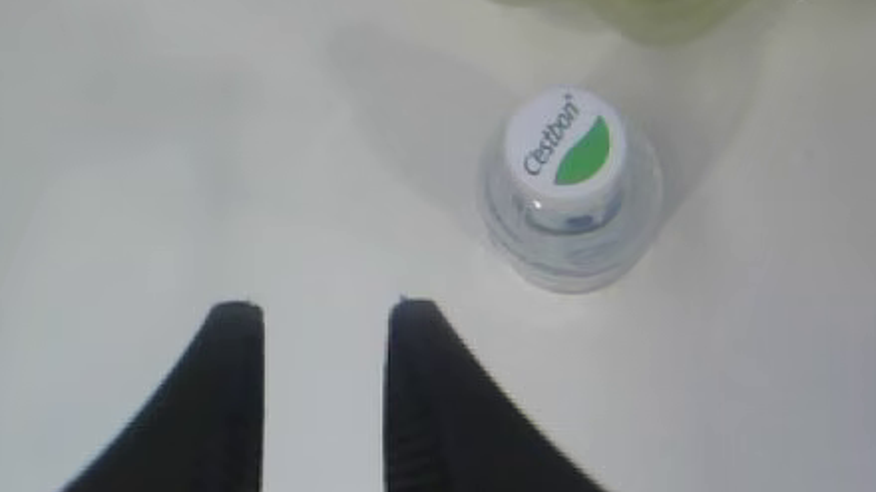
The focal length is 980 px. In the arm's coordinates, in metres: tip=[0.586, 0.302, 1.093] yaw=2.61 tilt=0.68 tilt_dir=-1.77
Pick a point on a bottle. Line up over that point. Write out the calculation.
Bottle: at (566, 170)
Where the gripper would land: (503, 383)
Error right in the picture ≈ 0.031 m
Error up in the picture ≈ 0.054 m
Picture right, in the arm's axes = (cos(yaw), sin(yaw)) = (cos(2.61), sin(2.61)) = (-0.862, 0.507)
Picture up, in the arm's axes = (-sin(yaw), cos(yaw)) = (-0.507, -0.862)
Move = error right * picture right + error up * picture up = 0.031 * (-0.862, 0.507) + 0.054 * (-0.507, -0.862) = (-0.054, -0.031) m
Target = tip + move = (0.586, 0.302) + (-0.054, -0.031) = (0.532, 0.271) m
Length of the move = sqrt((-0.054)^2 + (-0.031)^2) = 0.062 m
Lined up before the move (within 0.02 m)? 0.062 >= 0.02, so no
